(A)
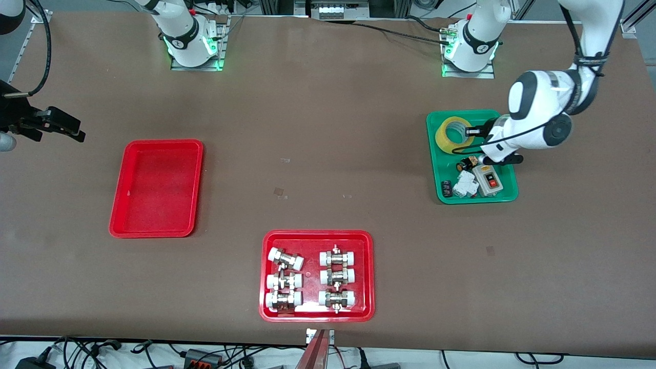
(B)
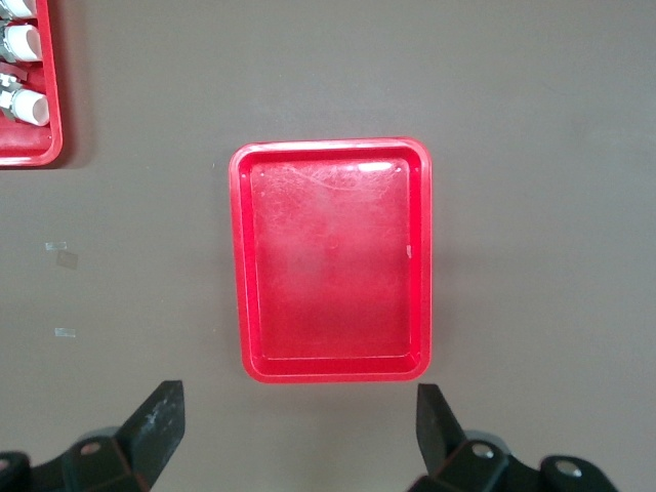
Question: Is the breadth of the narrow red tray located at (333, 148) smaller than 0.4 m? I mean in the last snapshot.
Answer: yes

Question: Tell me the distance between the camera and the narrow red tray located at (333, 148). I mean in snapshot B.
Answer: approximately 0.522 m

